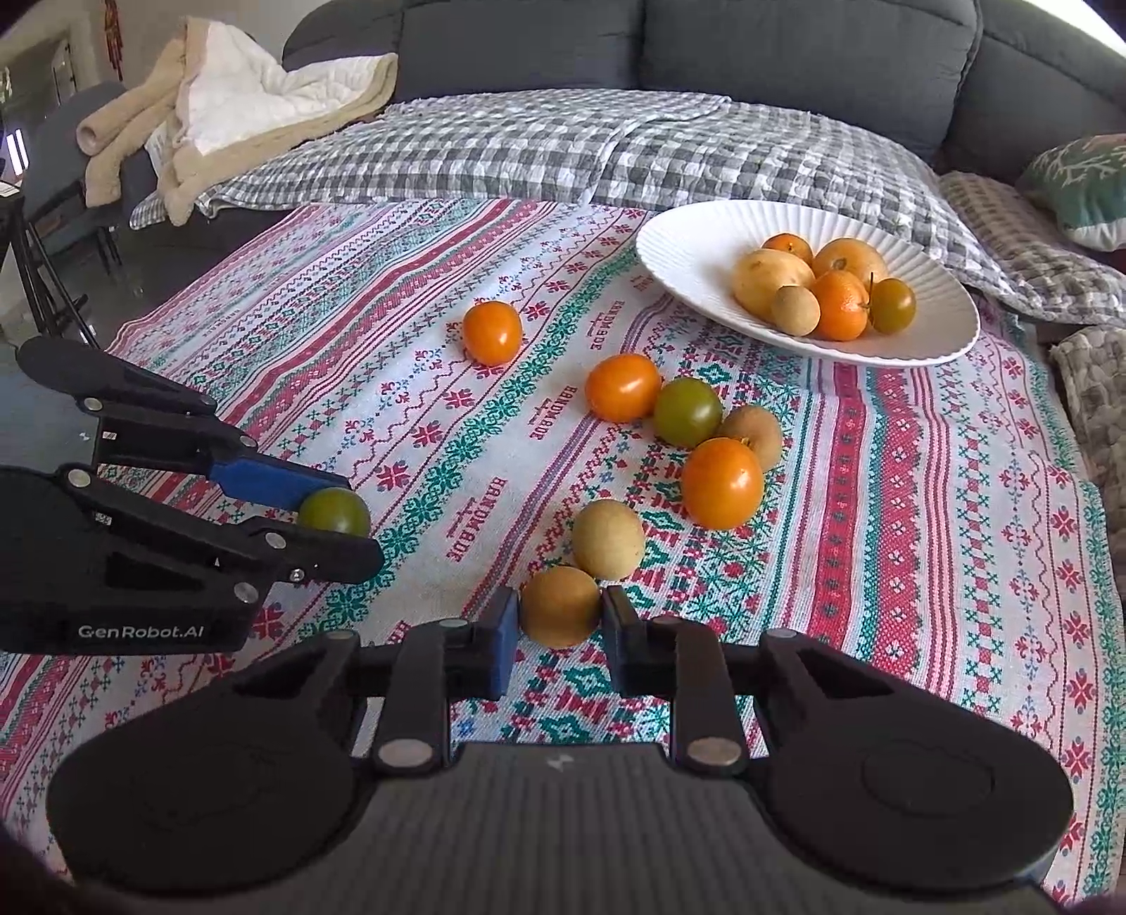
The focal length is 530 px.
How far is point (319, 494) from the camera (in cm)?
17.6
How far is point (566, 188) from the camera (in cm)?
41.9
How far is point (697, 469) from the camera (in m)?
0.183
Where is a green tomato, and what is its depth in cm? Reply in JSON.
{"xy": [690, 411], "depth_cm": 21.2}
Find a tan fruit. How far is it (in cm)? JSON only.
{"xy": [760, 271], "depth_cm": 25.4}
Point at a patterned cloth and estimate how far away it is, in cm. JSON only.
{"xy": [928, 532], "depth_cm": 17.7}
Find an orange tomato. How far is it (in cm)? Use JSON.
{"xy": [623, 386], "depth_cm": 22.5}
